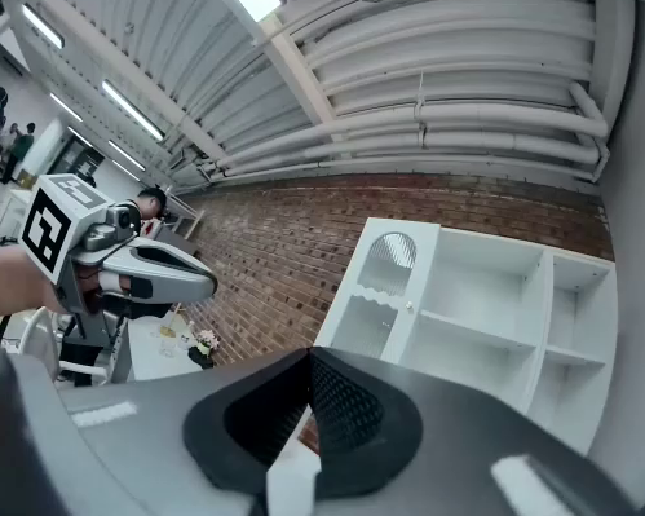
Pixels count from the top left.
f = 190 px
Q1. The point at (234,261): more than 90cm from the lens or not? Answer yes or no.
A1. yes

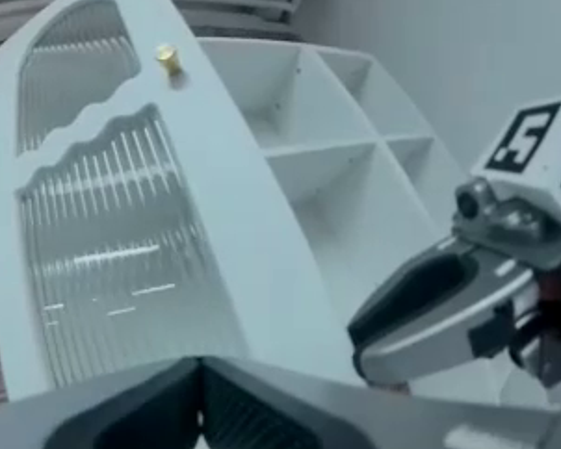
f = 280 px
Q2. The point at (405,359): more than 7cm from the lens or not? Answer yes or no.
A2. yes

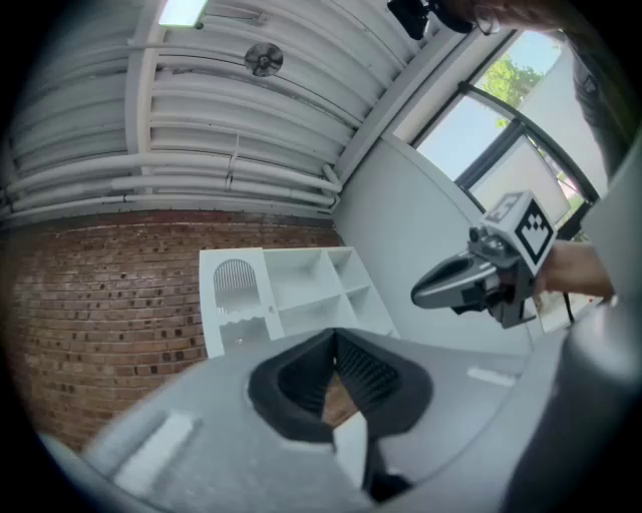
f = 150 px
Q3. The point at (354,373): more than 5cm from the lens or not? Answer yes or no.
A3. yes

